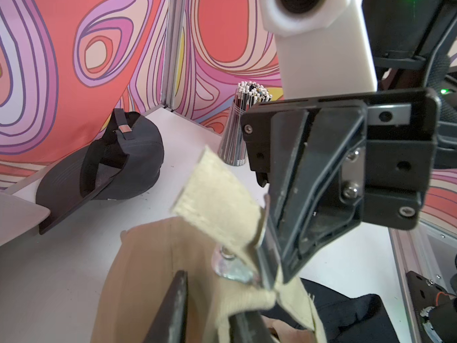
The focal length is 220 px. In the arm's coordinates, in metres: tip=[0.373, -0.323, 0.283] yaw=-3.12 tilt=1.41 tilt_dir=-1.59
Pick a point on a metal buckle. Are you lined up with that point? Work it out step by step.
Metal buckle: pixel (230, 269)
Where the gripper would land if lowered vertically: (206, 283)
Error right in the image ≈ 0.003 m
Error up in the image ≈ -0.008 m (measured parallel to the ground, though from here the point appears above the landing spot)
Image right, in the arm's axes = (cos(yaw), sin(yaw)) = (cos(-3.12), sin(-3.12)) = (-1.000, -0.022)
Image up, in the arm's axes = (-sin(yaw), cos(yaw)) = (0.022, -1.000)
Move = error right × image right + error up × image up = 0.003 × (-1.000, -0.022) + (-0.008) × (0.022, -1.000) = (-0.003, 0.008) m
Goal = tip + move = (0.373, -0.323) + (-0.003, 0.008) = (0.370, -0.315) m
Length of the move = √((-0.003)² + 0.008²) = 0.009 m
Lined up (within 0.02 m)? 0.009 < 0.02, so yes
